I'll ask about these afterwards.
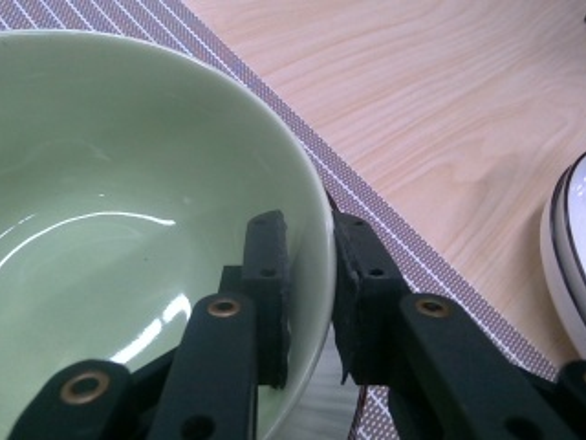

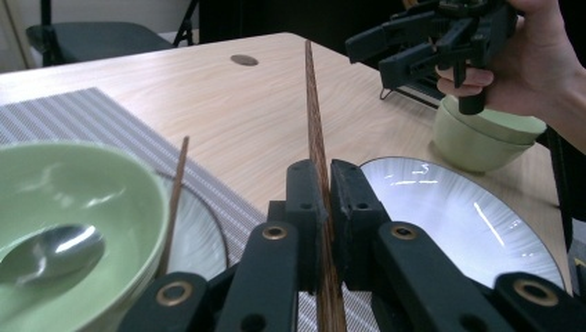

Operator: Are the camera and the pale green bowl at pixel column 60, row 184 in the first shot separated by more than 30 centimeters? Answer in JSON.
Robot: {"value": false}
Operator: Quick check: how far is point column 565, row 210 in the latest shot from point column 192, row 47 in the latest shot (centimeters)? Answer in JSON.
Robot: {"value_cm": 61.2}
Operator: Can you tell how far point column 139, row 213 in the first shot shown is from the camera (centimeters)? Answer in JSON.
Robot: {"value_cm": 14.3}
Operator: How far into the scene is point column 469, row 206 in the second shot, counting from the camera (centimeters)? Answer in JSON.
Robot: {"value_cm": 30.2}
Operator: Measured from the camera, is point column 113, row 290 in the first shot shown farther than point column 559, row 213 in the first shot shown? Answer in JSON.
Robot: {"value": false}
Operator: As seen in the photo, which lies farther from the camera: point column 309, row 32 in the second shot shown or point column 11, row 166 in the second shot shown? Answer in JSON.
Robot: {"value": "point column 309, row 32 in the second shot shown"}
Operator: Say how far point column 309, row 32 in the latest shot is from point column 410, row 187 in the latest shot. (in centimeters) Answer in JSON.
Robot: {"value_cm": 127.6}
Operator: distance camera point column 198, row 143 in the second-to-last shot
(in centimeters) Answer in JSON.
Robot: {"value_cm": 11.8}
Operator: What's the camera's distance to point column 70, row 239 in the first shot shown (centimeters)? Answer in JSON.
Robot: {"value_cm": 13.1}
